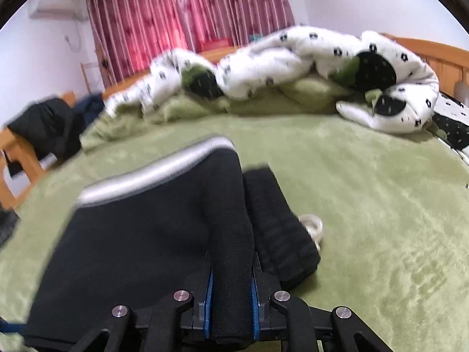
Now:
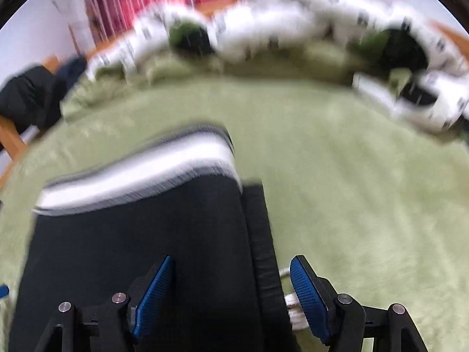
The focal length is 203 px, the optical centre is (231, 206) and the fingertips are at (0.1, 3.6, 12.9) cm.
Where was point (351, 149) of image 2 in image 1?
[337, 153]
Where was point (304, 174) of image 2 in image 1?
[301, 172]
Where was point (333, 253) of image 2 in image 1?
[329, 214]
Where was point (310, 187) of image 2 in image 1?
[306, 179]
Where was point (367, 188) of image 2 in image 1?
[350, 175]
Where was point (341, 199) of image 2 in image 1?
[330, 183]
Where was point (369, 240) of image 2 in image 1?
[355, 205]
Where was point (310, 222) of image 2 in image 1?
[308, 198]
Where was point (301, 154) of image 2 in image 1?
[298, 160]
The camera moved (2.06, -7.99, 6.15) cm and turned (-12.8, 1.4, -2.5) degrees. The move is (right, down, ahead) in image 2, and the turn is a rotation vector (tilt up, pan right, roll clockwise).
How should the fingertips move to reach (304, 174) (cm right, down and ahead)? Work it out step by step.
Match in image 1: (301, 172)
Lens distortion: small
With the camera's turn undone = (301, 172) rotated by (12.8, -1.4, 2.5) degrees = (302, 127)
Disparity in y = 127 − 174 = -47 px
Pixels from centre = 127 − 206 = -79 px
Depth = (focal length × move down − pixels from centre × move ahead) / disparity = (203 × (-7.99) − (-79) × 6.15) / (-47) = (-1621.97 − (-485.85)) / (-47) = -1136.12 / (-47) = 24.2 cm
Right of the camera ≈ 9.2 cm
Down from the camera ≈ -3.9 cm
From the fingertips = (right, down, depth) − fingertips = (9.2, -3.9, 24.2) − (0.1, 3.6, 12.9) = (9.1, -7.5, 11.3) cm
If I closed now, would that point be between the fingertips? no
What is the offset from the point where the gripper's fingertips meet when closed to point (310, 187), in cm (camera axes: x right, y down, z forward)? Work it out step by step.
Match in image 1: (306, 179)
Lens distortion: small
With the camera's turn undone = (306, 179) rotated by (12.8, -1.4, 2.5) degrees = (307, 135)
Disparity in y = 135 − 187 = -52 px
Pixels from centre = 135 − 206 = -71 px
Depth = (focal length × move down − pixels from centre × move ahead) / disparity = (203 × (-7.99) − (-71) × 6.15) / (-52) = (-1621.97 − (-436.65)) / (-52) = -1185.32 / (-52) = 22.8 cm
Right of the camera ≈ 9.3 cm
Down from the camera ≈ -2.2 cm
From the fingertips = (right, down, depth) − fingertips = (9.3, -2.2, 22.8) − (0.1, 3.6, 12.9) = (9.2, -5.8, 9.9) cm
If I closed now, would that point be between the fingertips? no
